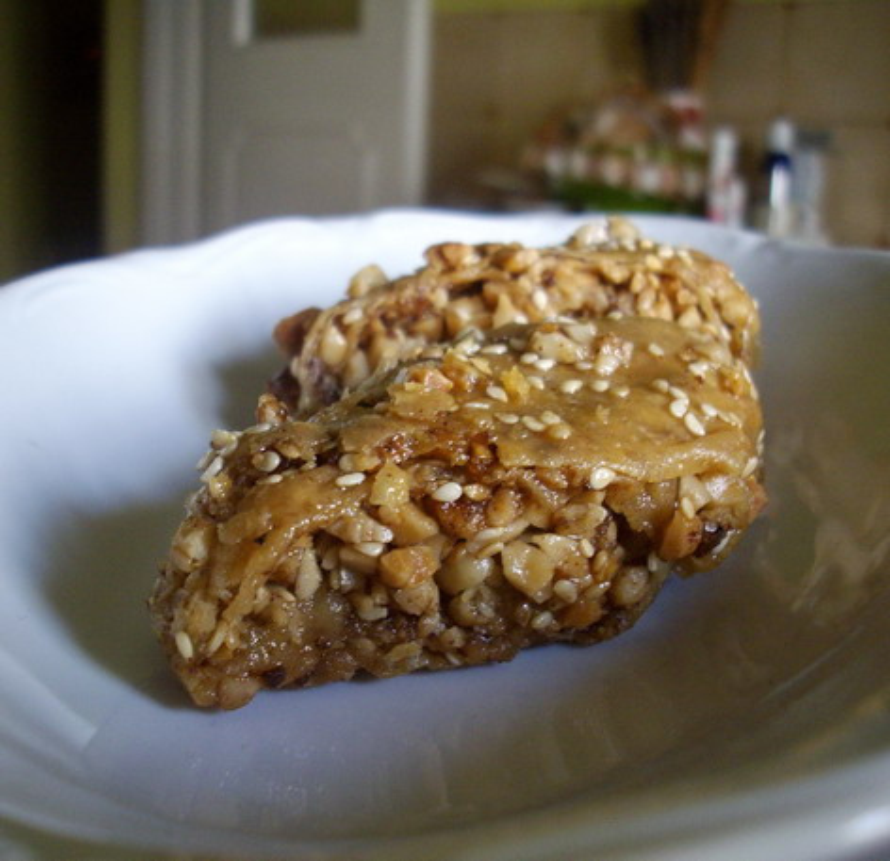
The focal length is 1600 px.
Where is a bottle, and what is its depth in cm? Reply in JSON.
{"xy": [777, 181], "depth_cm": 246.9}
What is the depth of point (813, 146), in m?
2.548
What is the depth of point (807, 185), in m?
2.509
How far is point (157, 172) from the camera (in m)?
3.112
